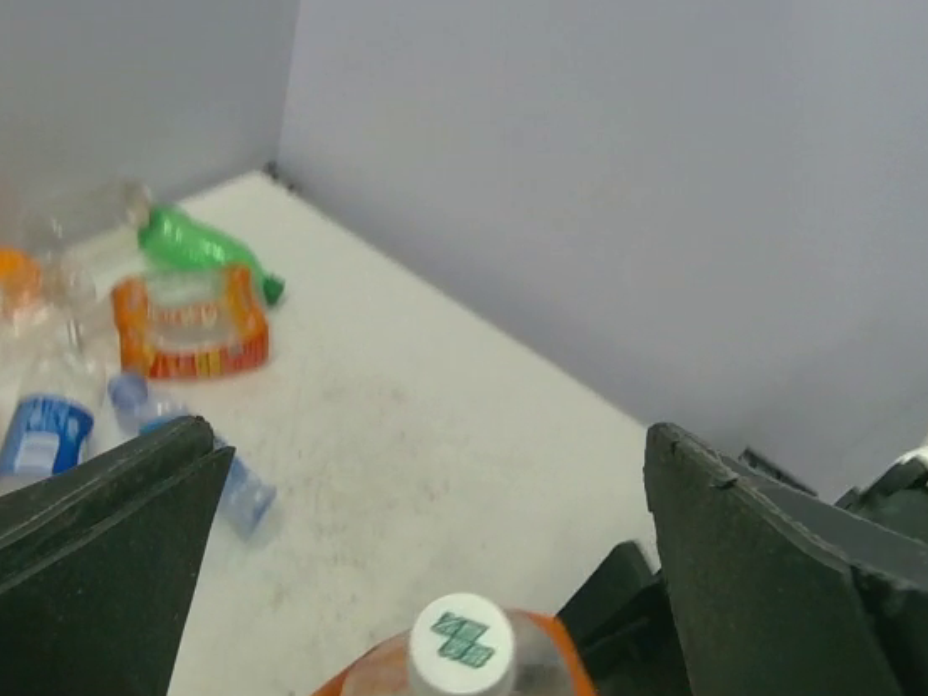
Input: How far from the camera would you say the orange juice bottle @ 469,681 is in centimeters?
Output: 18.6
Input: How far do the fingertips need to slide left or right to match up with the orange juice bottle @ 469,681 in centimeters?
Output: right 1.0
